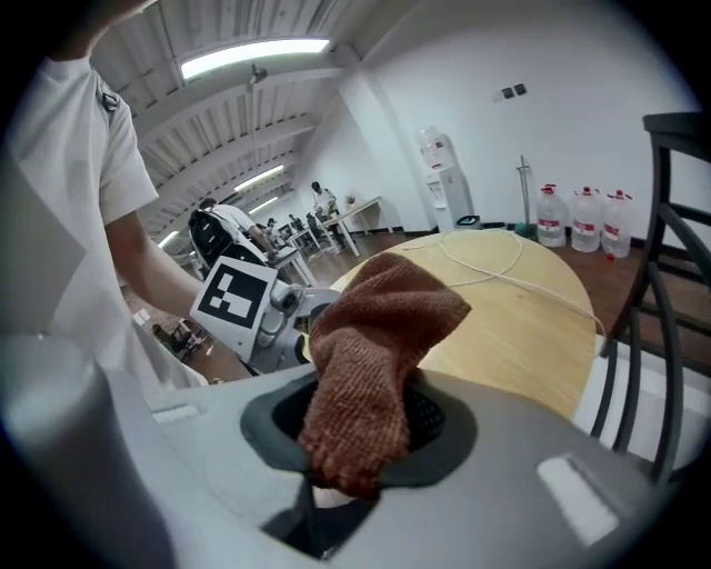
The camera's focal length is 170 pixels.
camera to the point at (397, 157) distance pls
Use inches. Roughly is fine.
Looks like 79 inches.
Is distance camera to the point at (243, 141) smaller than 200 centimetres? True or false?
False
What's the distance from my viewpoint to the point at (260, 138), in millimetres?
Roughly 2514 millimetres.
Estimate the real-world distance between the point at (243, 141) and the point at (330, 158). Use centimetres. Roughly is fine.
Looks like 189 centimetres.
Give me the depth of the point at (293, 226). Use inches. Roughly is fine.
Estimated at 189 inches.
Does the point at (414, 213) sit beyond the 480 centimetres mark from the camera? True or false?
False
